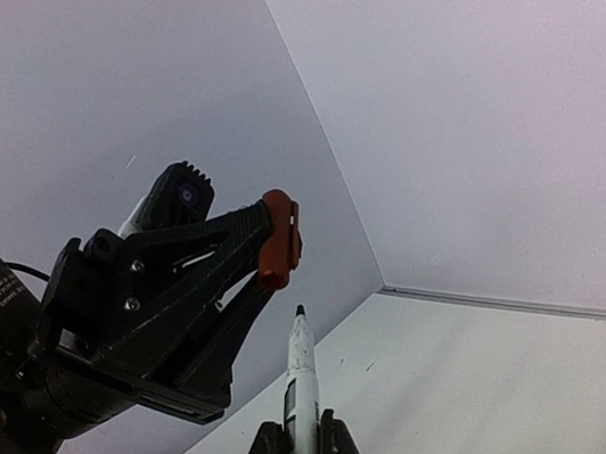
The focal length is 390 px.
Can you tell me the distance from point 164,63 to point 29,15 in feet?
0.82

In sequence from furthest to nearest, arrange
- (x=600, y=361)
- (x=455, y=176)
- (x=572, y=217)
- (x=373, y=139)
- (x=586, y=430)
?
(x=373, y=139)
(x=455, y=176)
(x=572, y=217)
(x=600, y=361)
(x=586, y=430)

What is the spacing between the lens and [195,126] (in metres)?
0.63

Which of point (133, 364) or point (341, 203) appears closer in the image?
point (133, 364)

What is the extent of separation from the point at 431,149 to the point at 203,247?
0.54 metres

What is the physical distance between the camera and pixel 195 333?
15.0 cm

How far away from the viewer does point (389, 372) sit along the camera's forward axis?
57.5 cm

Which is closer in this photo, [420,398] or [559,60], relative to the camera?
[559,60]

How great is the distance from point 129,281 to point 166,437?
21.95 inches

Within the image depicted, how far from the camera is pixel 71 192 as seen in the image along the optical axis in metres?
0.51

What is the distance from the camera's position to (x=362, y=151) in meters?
0.73

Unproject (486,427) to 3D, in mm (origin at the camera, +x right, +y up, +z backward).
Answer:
(223, -240, -396)

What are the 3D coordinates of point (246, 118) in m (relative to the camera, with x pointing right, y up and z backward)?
(-0.101, 0.194, -0.683)

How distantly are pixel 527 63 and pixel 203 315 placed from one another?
1.636 ft

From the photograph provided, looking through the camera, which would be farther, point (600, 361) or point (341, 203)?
point (341, 203)

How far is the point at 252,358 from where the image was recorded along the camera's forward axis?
2.220ft

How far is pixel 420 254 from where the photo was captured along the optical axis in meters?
0.74

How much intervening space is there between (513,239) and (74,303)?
0.61 meters

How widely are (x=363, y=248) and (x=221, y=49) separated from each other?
1.640ft

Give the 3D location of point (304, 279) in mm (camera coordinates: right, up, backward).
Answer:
(3, -101, -753)

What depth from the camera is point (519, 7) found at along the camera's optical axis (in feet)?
1.28

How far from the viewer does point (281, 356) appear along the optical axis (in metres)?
0.71

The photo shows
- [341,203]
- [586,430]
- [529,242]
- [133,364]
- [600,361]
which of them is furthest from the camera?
[341,203]
